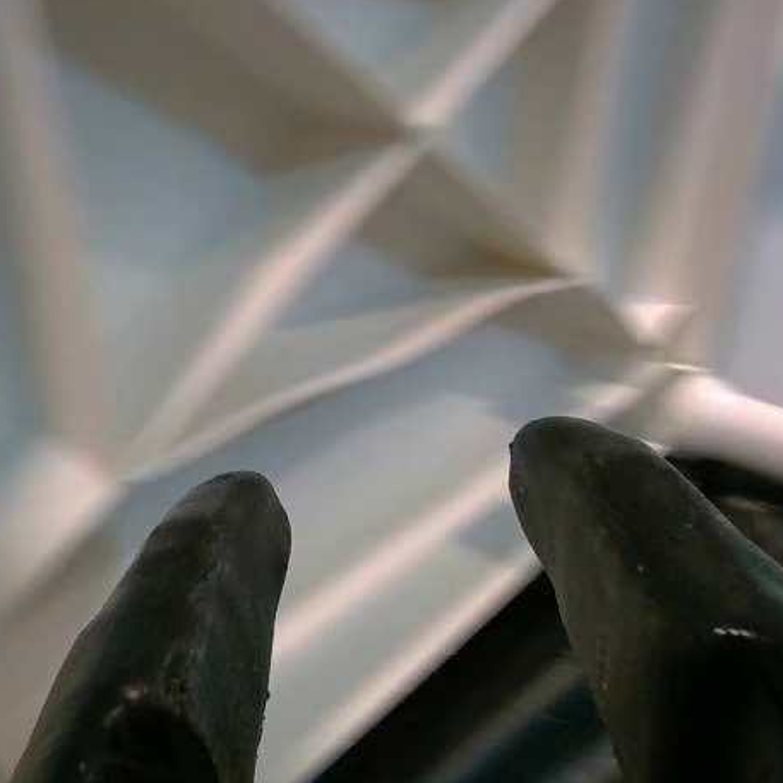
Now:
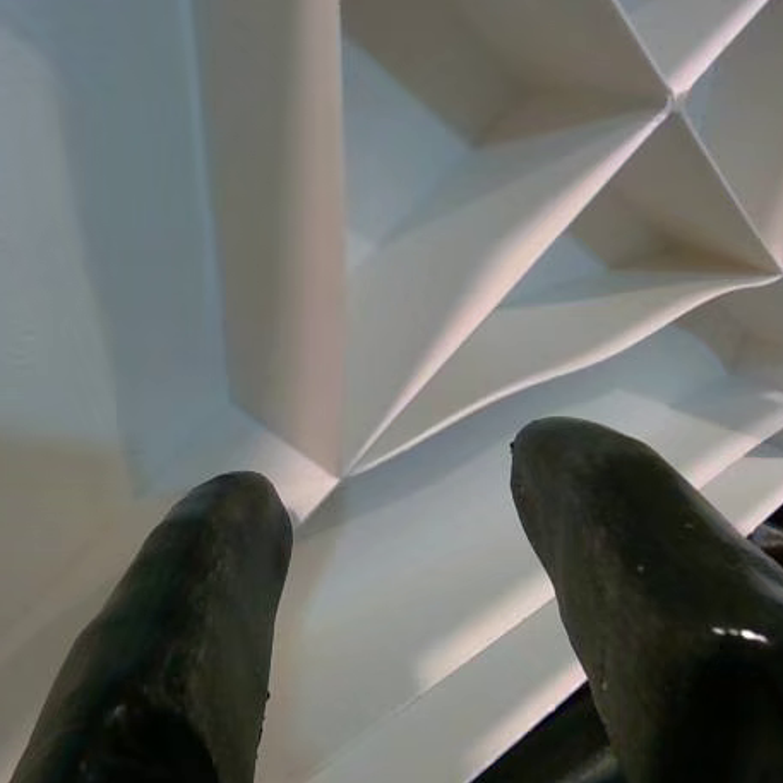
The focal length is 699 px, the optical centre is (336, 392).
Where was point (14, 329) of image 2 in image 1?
out of view
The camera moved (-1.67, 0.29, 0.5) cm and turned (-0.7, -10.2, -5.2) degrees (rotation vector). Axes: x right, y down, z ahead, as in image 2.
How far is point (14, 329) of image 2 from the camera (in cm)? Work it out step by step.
Same point in image 1: out of view, so can't triangulate
Depth by eye ≈ 9.2 cm
